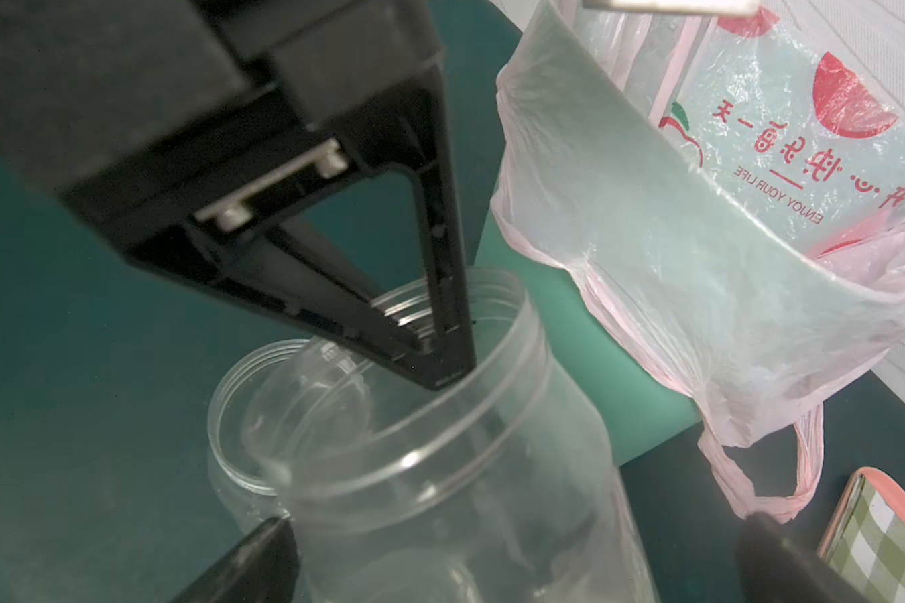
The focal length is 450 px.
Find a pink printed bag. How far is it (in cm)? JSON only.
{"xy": [762, 228], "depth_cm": 14.6}
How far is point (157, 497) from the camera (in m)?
0.269
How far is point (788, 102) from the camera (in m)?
0.299
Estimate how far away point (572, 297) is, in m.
0.226
